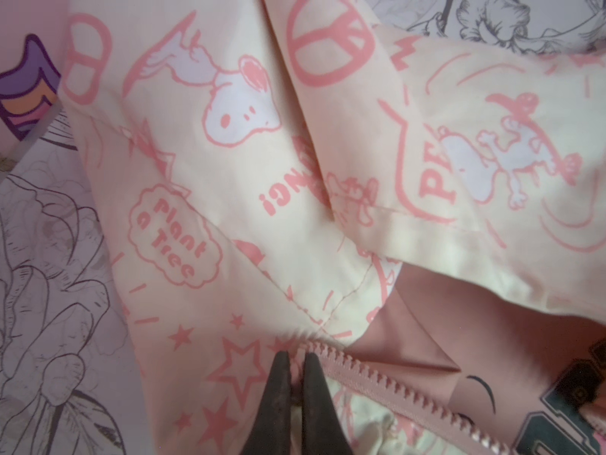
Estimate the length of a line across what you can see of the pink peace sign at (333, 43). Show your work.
Physical span ~ 3.0 cm
Edges: (287, 43), (374, 43)
Span in pixels = 374 - 287 = 87 px
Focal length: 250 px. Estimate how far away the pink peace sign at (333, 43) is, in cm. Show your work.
Depth = focal length * physical span / span in pixels = 250 * 3.0 / 87 = 8.6 cm
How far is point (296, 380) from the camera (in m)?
0.080
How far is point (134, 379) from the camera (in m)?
0.122
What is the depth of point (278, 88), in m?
0.101
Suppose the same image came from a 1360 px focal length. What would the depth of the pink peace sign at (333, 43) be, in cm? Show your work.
Depth = focal length * physical span / span in pixels = 1360 * 3.0 / 87 = 46.9 cm
